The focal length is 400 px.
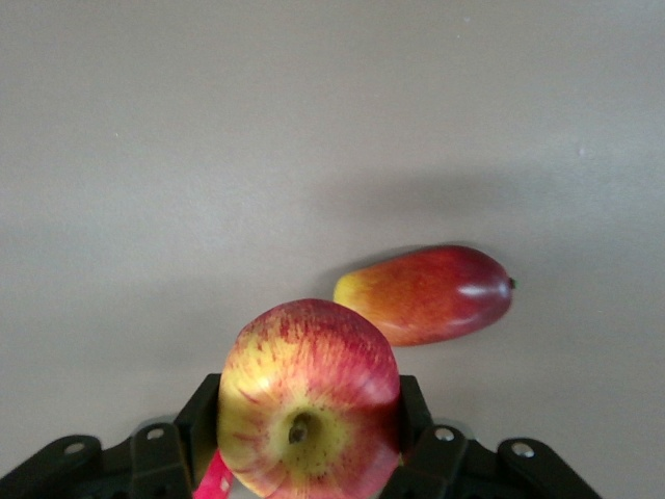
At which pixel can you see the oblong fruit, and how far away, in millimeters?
[425, 293], 259 millimeters

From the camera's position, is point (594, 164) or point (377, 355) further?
point (594, 164)

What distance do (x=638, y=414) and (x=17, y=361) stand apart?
50.7 cm

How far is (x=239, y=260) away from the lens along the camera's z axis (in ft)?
1.032

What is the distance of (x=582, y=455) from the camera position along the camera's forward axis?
0.325 m

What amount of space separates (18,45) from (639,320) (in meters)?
0.518

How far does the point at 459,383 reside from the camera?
1.053 ft

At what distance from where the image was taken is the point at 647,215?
30.0 cm

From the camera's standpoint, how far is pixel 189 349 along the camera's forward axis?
32.5 cm

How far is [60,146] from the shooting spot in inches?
12.13

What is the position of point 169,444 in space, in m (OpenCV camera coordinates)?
(-0.045, 0.051, 0.108)

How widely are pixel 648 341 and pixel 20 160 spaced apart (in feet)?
1.674

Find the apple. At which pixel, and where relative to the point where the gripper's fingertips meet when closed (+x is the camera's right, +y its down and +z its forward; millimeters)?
(309, 411), offset (1, -10, -32)

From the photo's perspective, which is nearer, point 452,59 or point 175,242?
point 452,59

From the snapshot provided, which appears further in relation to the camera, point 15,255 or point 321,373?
point 15,255

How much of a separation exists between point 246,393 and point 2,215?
30.9 cm

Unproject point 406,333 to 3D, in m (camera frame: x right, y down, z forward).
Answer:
(0.047, 0.052, 0.267)

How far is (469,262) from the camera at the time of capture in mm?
264

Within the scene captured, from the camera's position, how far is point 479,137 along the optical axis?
0.977 feet

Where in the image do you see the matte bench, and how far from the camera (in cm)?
(209, 156), 30.6 cm
